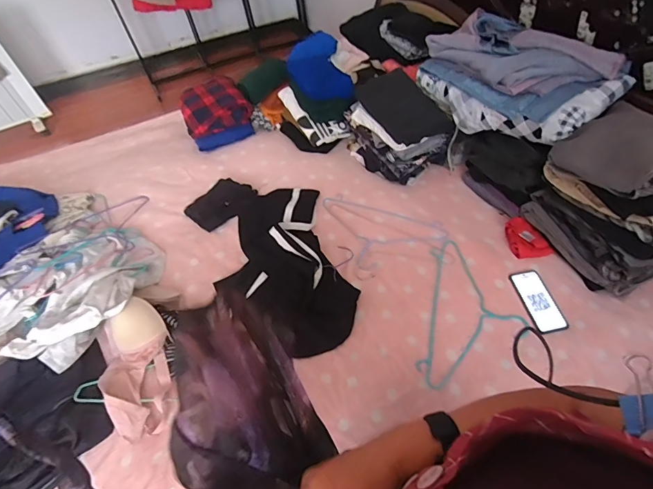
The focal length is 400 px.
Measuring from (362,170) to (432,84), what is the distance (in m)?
0.35

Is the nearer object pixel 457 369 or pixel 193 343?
pixel 193 343

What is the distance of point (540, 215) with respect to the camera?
1.02m

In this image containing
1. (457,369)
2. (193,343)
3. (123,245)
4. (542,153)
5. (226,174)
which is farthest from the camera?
(226,174)

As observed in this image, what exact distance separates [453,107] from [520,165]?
25.9 centimetres

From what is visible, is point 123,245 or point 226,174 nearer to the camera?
point 123,245

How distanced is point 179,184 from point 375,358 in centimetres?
89.6

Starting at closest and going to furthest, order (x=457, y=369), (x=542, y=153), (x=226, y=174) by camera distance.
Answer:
(x=457, y=369) → (x=542, y=153) → (x=226, y=174)

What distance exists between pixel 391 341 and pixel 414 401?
143 millimetres

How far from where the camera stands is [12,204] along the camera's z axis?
4.272 feet

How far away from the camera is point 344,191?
4.152ft

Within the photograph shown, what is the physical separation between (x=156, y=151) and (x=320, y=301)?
995mm

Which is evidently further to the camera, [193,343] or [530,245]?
[530,245]

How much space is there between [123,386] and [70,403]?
0.342 feet

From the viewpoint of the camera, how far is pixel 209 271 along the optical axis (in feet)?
3.56

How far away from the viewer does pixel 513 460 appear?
0.888 feet

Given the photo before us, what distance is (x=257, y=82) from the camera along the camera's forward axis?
58.74 inches

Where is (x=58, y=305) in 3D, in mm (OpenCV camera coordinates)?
(-642, 149, 1012)

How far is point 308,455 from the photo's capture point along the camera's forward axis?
409 millimetres

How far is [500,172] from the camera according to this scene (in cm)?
111.2

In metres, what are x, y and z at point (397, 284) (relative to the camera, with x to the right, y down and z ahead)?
(0.188, 0.105, 1.016)

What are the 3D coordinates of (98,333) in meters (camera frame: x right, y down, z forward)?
(-0.554, 0.219, 1.020)

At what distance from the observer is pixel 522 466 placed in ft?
0.86
